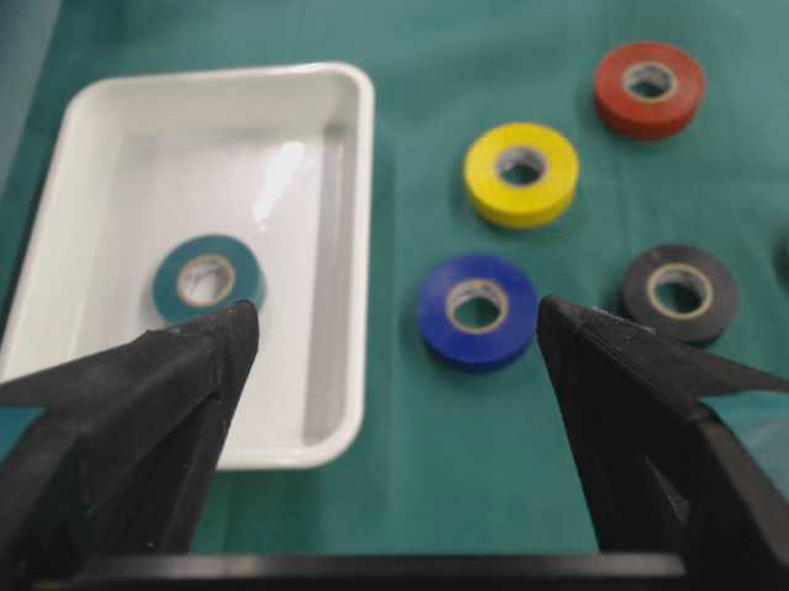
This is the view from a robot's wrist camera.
A gripper closing on the red roll near (650, 83) needs an opening of about 0.072 m.
The true width of the yellow roll near (533, 202) is 0.075 m.
The Euclidean distance from the blue tape roll near (488, 347) to the yellow roll near (533, 202) measures 0.108 m.
